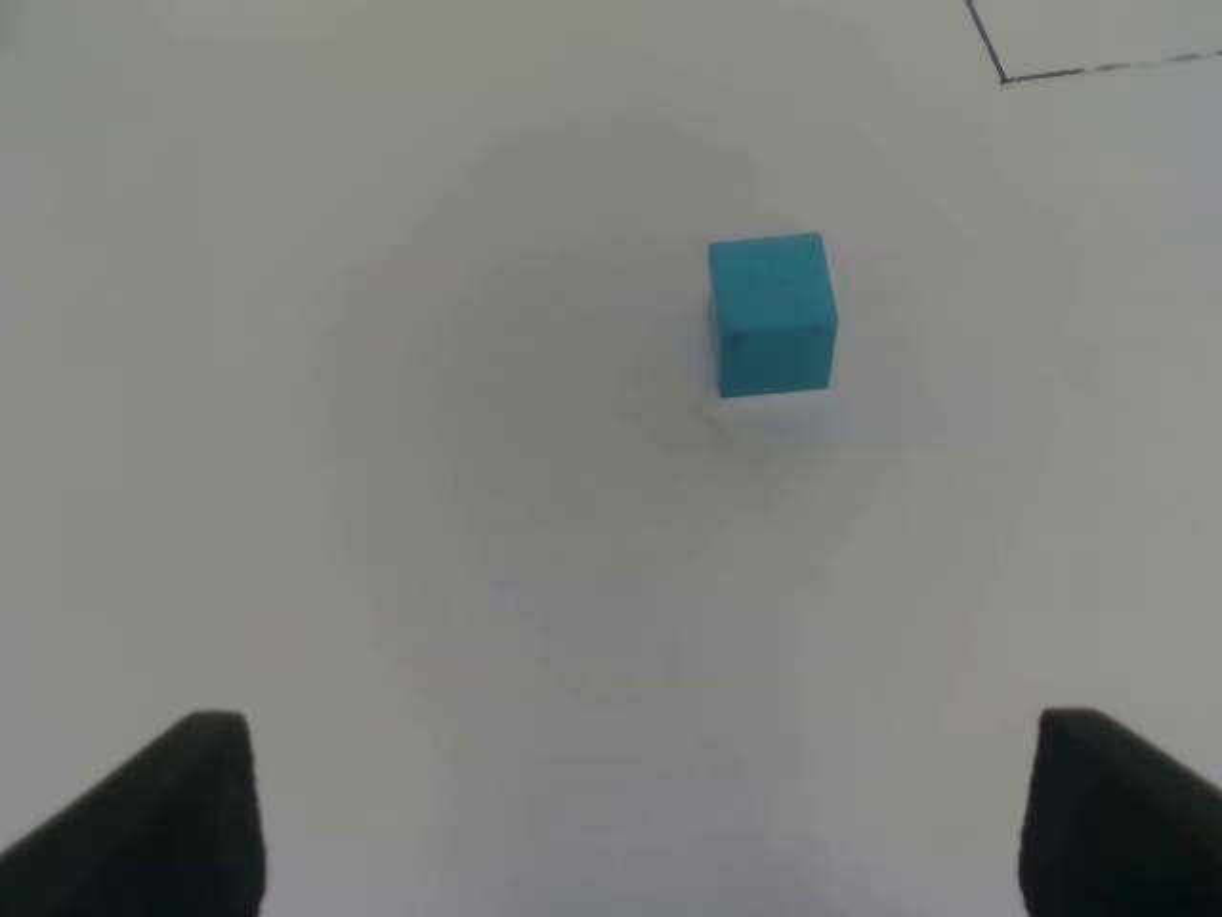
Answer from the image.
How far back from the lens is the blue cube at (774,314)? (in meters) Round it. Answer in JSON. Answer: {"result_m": 0.39}
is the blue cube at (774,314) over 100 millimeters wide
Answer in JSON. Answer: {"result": false}
